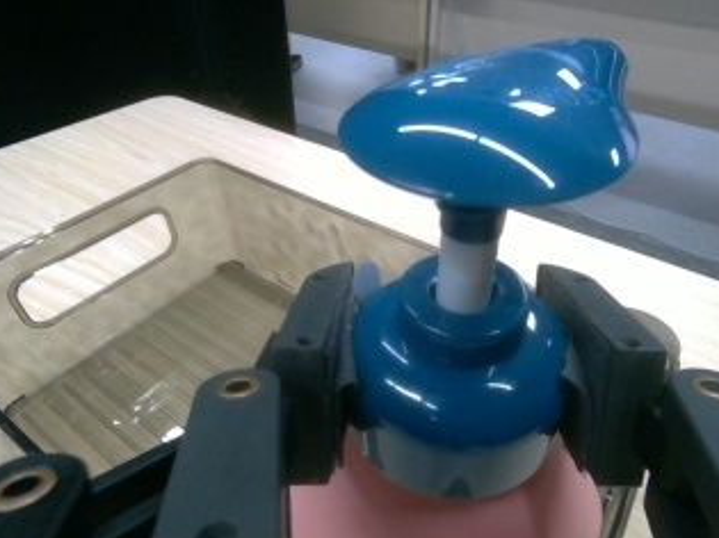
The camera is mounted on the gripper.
| foreground pick, the spot at pixel column 300, row 108 vs the spot at pixel column 33, row 429 | The spot at pixel column 33, row 429 |
| nearest to cam (the spot at pixel column 585, row 375|the spot at pixel column 179, row 133) | The spot at pixel column 585, row 375 |
| the spot at pixel column 695, row 429 depth from viewpoint | 0.057 m |
| range the spot at pixel column 179, row 133 to the spot at pixel column 585, row 375 | 0.499 m |
| the spot at pixel column 683, row 194 distance from viewpoint | 1.657 m |
| lens-to-spot at pixel column 163, row 62 distance | 1.229 m |
| distance between the spot at pixel column 300, row 108 and the spot at pixel column 163, row 62 | 1.063 m |
